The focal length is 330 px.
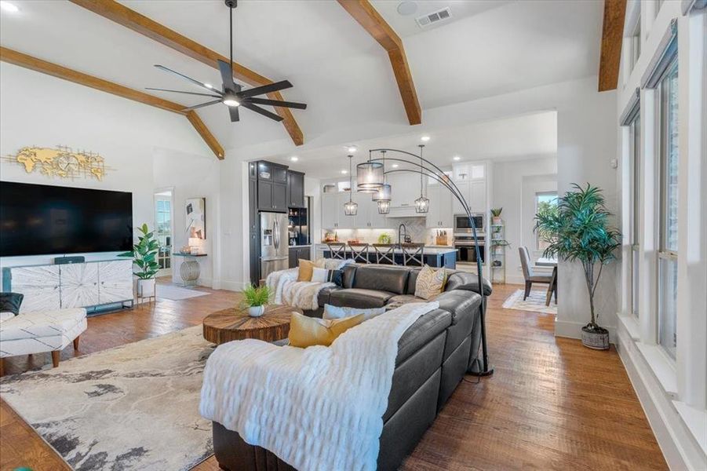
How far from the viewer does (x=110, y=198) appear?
5.48m

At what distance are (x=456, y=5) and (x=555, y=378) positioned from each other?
3780 mm

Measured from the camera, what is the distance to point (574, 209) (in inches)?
146

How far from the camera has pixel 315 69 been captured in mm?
4965

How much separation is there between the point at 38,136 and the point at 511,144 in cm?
783

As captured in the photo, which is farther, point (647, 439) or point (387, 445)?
point (647, 439)

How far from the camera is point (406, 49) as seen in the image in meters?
4.28

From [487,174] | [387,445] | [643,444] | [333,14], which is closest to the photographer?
[387,445]

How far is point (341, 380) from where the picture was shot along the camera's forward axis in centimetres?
138

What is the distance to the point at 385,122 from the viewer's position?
5.39 metres

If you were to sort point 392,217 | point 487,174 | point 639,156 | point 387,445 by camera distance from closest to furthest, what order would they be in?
1. point 387,445
2. point 639,156
3. point 487,174
4. point 392,217

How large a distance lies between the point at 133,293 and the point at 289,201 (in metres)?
3.97

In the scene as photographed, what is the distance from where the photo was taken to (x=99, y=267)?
5137mm

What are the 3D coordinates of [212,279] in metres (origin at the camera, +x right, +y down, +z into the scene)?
(-3.28, 1.01, 7.78)

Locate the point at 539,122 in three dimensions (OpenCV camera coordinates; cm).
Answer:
(302, -183, 544)

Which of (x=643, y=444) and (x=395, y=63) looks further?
(x=395, y=63)

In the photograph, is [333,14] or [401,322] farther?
[333,14]

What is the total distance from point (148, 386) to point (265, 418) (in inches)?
74.0

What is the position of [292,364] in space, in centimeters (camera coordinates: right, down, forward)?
(-27, 57, 148)

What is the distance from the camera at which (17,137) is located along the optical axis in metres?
4.65

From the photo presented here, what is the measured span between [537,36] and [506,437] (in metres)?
4.01

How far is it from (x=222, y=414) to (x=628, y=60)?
451cm

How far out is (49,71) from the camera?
15.8 feet
